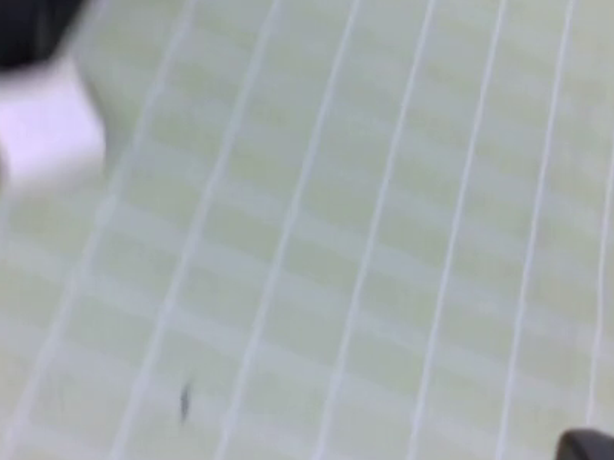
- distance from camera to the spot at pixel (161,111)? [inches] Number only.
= 20.5
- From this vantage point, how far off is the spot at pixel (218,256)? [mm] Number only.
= 496
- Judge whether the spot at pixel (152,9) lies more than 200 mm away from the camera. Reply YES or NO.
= YES
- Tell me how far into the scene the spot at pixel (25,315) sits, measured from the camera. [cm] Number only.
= 44.9
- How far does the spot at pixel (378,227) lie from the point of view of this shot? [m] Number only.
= 0.538
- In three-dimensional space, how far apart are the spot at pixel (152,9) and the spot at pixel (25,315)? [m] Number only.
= 0.201
